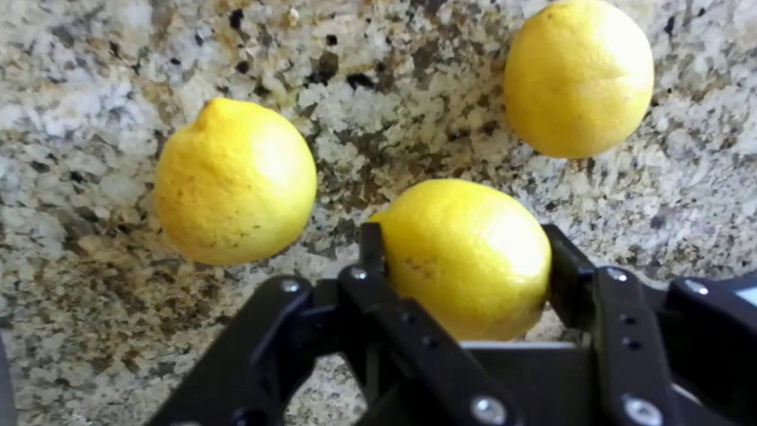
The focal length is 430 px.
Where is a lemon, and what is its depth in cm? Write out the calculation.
Position in the image: (466, 261)
Opposite edges: (397, 198), (540, 314)
Size in the image = sqrt((540 - 397)**2 + (314 - 198)**2) = 184 px
Real size ~ 6.4 cm
Depth = focal length * real size / size in the image = 430 * 6.4 / 184 = 15.0 cm
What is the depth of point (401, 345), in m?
0.09
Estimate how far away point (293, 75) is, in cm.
19.5
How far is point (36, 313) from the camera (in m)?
0.23
